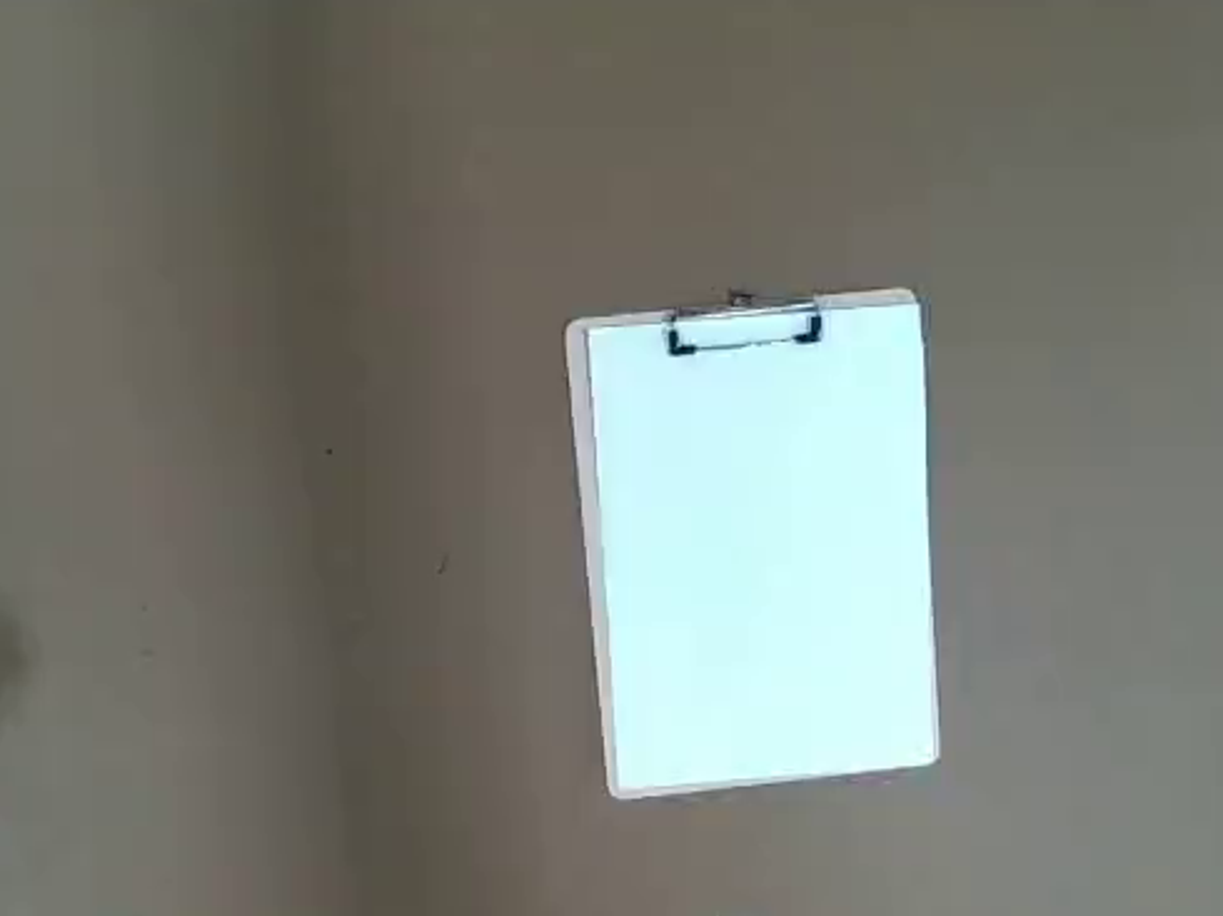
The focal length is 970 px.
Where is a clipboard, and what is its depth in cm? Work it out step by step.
Location: (750, 430)
Opposite edges: (740, 292), (781, 780)
Apparent size = √((781 − 740)² + (780 − 292)²) = 490 px
Real size ≈ 31.3 cm
Depth = focal length × real size ÷ apparent size = 970 × 31.3 ÷ 490 = 62.0 cm
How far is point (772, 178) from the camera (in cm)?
59.0
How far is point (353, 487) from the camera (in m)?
0.607
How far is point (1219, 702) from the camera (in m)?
0.631
